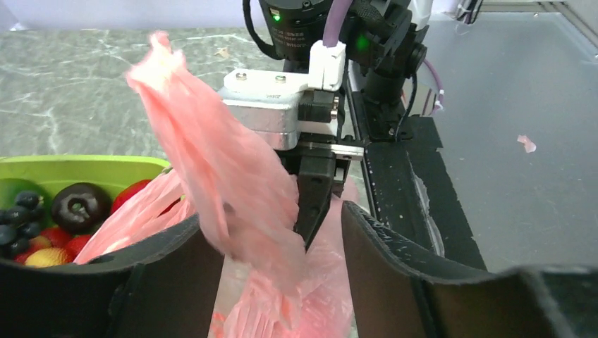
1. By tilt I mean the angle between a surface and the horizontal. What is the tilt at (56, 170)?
84°.
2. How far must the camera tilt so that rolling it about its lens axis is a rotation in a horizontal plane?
35°.
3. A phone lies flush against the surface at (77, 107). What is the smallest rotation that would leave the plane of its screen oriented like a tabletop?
0°.
